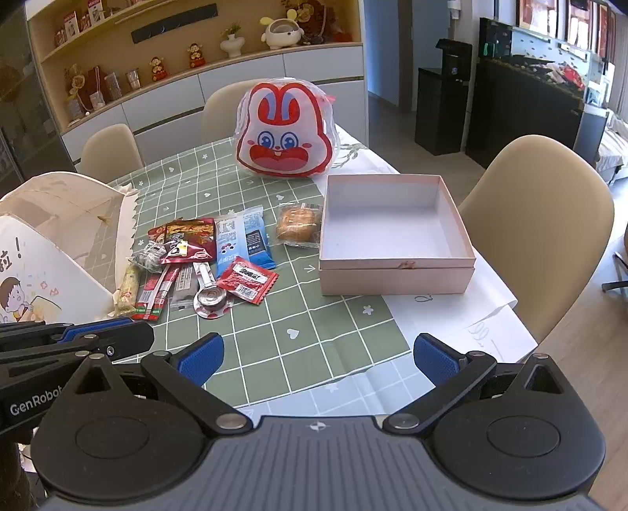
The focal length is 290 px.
more remote of the blue packet and the silver-foil snack: the blue packet
range to the rabbit-face bag at (285, 130): 52.8 centimetres
line length the blue packet at (243, 240) to the dark red bag at (188, 240): 10.3 centimetres
the wrapped pastry at (296, 228) to the small red sachet at (247, 280) straight line: 10.8 centimetres
the green-checked worktop at (275, 346) / the pink box at (397, 281) distance: 17.4 centimetres
